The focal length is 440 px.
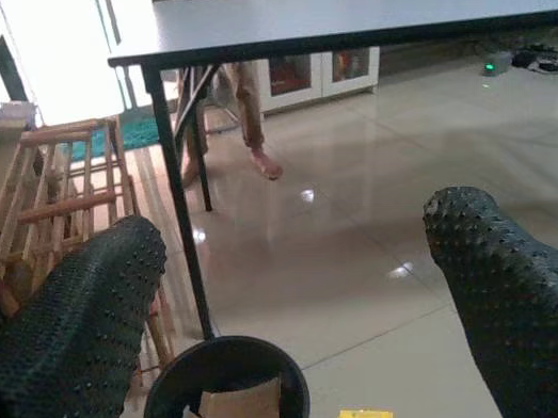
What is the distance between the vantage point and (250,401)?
0.744m

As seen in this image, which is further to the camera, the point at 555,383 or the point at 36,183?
the point at 36,183

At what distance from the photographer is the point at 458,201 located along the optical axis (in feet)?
0.289

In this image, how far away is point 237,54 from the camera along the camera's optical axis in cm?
67.6

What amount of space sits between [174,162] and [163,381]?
1.212 ft

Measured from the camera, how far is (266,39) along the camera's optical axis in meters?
0.675

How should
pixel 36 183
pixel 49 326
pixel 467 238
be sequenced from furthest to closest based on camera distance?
pixel 36 183, pixel 467 238, pixel 49 326

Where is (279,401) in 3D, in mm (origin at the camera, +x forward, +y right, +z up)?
(712, -1, -314)

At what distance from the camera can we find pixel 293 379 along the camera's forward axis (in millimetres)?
689

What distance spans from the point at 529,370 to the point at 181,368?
2.370 ft

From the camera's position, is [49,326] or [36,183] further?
[36,183]

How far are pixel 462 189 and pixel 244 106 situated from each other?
1.550m

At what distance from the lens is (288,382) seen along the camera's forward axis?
70.2 centimetres

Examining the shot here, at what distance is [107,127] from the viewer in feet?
3.351

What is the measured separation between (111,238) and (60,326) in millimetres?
25

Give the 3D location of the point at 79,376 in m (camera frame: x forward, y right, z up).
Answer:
(0.062, -0.029, -0.025)

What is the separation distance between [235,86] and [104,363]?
157.1cm

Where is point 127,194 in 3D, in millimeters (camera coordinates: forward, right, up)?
(757, -268, 25)

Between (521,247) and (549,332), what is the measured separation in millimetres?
15

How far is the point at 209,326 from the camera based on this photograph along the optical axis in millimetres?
1012

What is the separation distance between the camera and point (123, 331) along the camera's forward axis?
3.04 inches

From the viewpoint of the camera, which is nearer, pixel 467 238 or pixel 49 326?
pixel 49 326

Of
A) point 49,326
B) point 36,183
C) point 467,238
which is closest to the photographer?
point 49,326
